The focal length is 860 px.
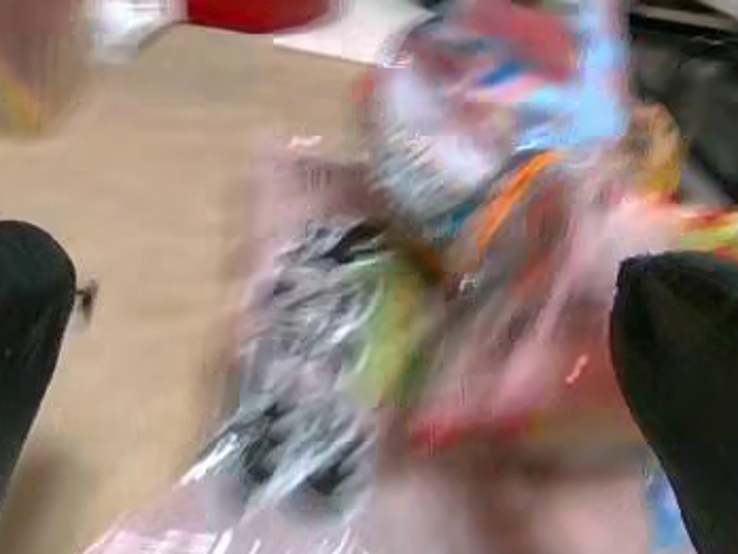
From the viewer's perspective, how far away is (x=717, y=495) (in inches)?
3.50

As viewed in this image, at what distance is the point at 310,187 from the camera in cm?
24.6

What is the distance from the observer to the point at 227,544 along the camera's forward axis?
0.131m

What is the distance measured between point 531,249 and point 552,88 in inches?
1.70

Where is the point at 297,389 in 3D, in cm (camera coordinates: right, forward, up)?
(-1.3, 16.0, -2.0)

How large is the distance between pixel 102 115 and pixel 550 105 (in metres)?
0.190

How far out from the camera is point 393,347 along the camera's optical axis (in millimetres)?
180

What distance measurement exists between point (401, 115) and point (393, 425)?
70mm

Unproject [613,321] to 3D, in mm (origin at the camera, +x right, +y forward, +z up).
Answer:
(30, 111, -5)

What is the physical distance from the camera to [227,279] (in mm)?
235

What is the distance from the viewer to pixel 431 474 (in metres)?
0.155

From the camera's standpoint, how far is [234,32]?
1.414 ft

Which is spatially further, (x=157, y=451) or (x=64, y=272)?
(x=157, y=451)

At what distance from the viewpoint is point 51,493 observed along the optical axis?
0.503ft

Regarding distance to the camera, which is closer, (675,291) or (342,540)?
(675,291)

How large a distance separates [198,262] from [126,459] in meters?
0.083

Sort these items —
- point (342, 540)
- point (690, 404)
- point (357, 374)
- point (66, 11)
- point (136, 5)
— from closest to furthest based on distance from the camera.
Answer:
point (690, 404) → point (342, 540) → point (357, 374) → point (66, 11) → point (136, 5)

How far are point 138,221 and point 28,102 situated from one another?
0.070 metres

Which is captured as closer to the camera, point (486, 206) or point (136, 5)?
point (486, 206)

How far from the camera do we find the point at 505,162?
18.0cm

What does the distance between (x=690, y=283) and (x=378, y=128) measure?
0.111m

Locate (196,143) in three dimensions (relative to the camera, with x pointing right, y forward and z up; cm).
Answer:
(-6.3, 30.6, 4.8)

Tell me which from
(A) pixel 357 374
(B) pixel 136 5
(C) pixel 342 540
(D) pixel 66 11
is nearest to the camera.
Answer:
(C) pixel 342 540
